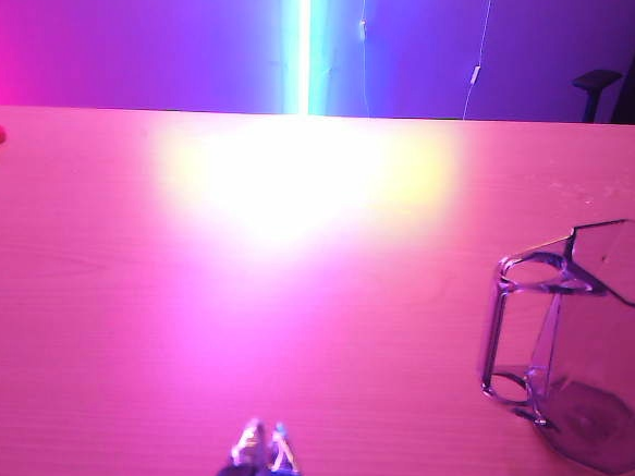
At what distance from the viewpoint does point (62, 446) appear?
248mm

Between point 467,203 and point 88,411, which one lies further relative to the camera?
point 467,203

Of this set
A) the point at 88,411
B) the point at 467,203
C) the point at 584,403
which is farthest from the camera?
the point at 467,203

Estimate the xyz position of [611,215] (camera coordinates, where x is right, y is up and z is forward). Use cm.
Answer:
(27.7, 2.1, 47.0)

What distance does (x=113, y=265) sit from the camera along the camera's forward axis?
0.382 m

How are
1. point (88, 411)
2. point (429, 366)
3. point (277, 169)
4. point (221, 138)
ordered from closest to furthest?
1. point (88, 411)
2. point (429, 366)
3. point (277, 169)
4. point (221, 138)

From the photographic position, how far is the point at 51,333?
0.316m

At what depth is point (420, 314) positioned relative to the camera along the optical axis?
0.341 meters

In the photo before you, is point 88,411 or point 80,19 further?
point 80,19

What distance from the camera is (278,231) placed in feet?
1.411

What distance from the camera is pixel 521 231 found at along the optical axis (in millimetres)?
440

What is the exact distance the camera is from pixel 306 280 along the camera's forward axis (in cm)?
37.2

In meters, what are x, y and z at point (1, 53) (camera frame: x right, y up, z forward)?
(-1.093, 0.637, 1.719)

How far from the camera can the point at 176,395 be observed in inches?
10.87

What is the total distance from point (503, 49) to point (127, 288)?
1674mm

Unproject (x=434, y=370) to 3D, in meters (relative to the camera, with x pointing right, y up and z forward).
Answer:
(0.070, -0.080, 0.297)

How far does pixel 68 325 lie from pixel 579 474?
12.12 inches

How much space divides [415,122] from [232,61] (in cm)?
121.2

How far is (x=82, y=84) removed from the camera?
1775 mm

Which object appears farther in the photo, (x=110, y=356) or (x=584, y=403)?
(x=110, y=356)

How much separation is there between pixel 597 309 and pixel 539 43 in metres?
1.738

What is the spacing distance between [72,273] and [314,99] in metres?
1.524

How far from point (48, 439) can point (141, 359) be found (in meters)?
0.064
